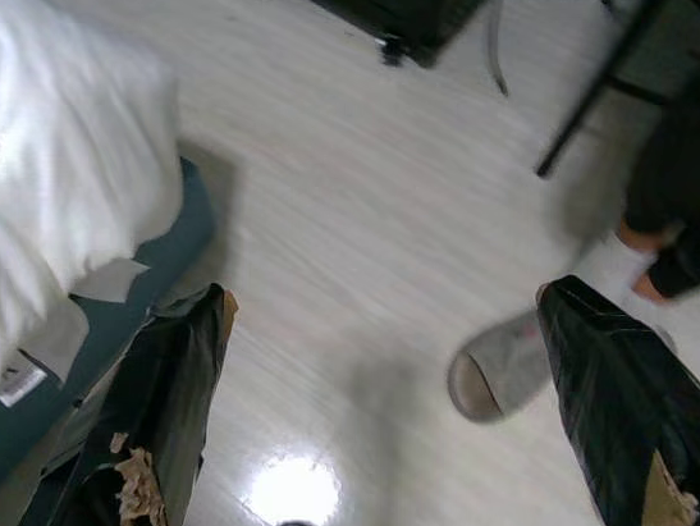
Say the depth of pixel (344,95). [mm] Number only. 902
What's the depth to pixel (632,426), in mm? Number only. 73
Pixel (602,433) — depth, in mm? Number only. 81
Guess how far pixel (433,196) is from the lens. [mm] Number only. 832
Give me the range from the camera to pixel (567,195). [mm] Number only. 837
